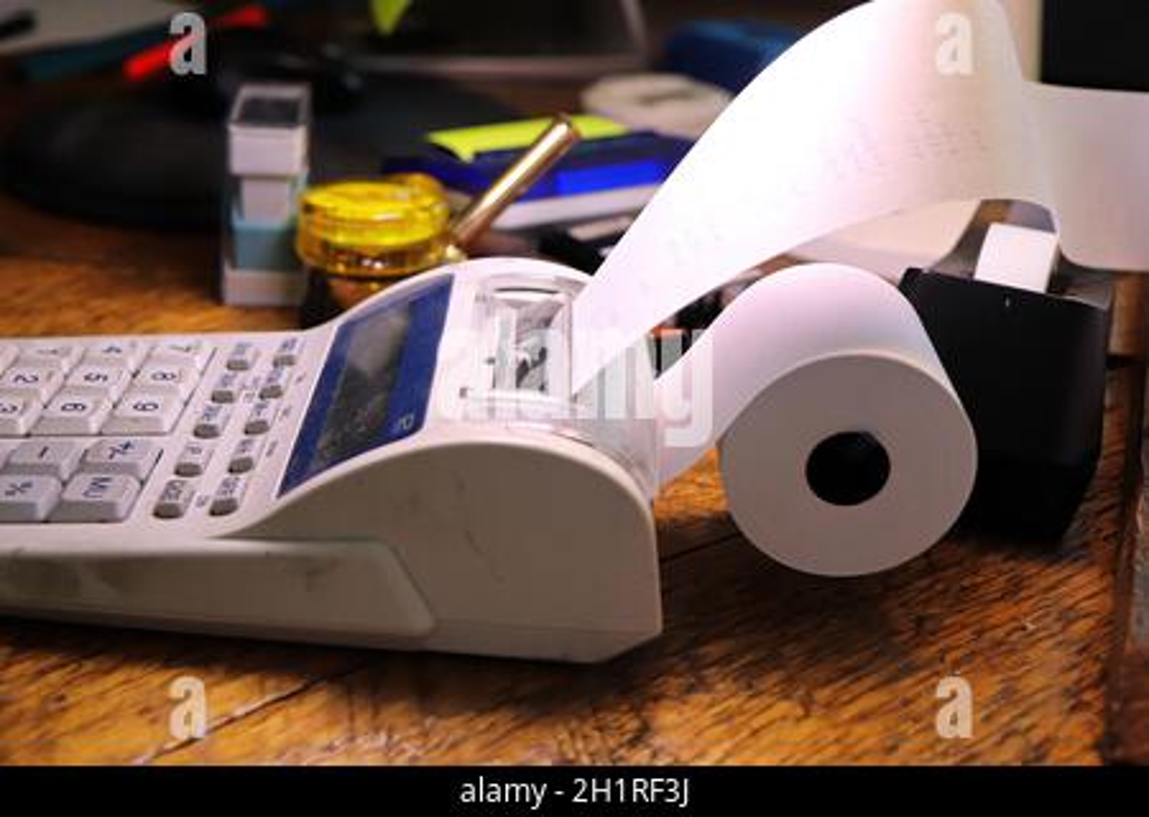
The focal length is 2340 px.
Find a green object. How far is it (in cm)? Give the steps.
Position in the image: (514, 136)
Edge pixels: (430, 141), (624, 126)
Span in the image = sqrt((624 - 430)^2 + (141 - 126)^2) = 195 px
True span ≈ 7.5 cm
Depth = focal length * true span / span in the image = 2340 * 7.5 / 195 = 90.0 cm
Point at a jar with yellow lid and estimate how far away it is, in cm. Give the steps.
Position in the image: (371, 233)
Edge pixels: (300, 256), (450, 213)
Span in the image = sqrt((450 - 300)^2 + (256 - 213)^2) = 156 px
True span ≈ 5.3 cm
Depth = focal length * true span / span in the image = 2340 * 5.3 / 156 = 79.5 cm
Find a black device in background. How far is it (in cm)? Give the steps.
Position in the image: (1022, 391)
Edge pixels: (1002, 287), (1053, 537)
Span in the image = sqrt((1053 - 1002)^2 + (537 - 287)^2) = 255 px
True span ≈ 7.4 cm
Depth = focal length * true span / span in the image = 2340 * 7.4 / 255 = 67.9 cm
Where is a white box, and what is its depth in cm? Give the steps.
Position in the image: (269, 131)
Edge pixels: (254, 174), (287, 85)
Span in the image = sqrt((287 - 254)^2 + (174 - 85)^2) = 95 px
True span ≈ 3.4 cm
Depth = focal length * true span / span in the image = 2340 * 3.4 / 95 = 83.7 cm
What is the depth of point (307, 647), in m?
0.64
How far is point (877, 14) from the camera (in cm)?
65.8
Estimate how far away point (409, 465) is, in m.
0.61
